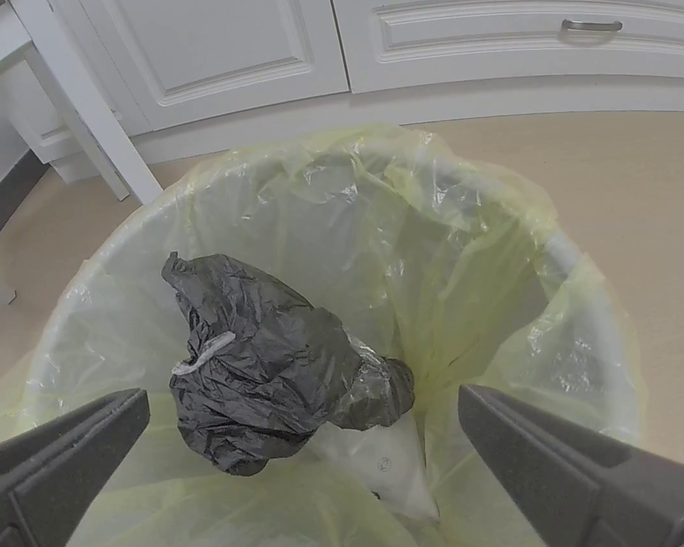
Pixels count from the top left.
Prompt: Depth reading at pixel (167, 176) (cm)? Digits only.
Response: 61.2

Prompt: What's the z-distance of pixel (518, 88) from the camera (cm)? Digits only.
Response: 48.1

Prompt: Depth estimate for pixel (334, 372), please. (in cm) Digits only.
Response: 17.8

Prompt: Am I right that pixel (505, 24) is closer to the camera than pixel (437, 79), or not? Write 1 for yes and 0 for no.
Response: 1

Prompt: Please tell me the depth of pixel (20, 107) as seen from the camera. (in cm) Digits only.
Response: 47.7

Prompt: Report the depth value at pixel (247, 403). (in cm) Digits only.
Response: 15.1

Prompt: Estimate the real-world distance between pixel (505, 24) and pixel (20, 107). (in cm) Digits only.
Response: 97.7

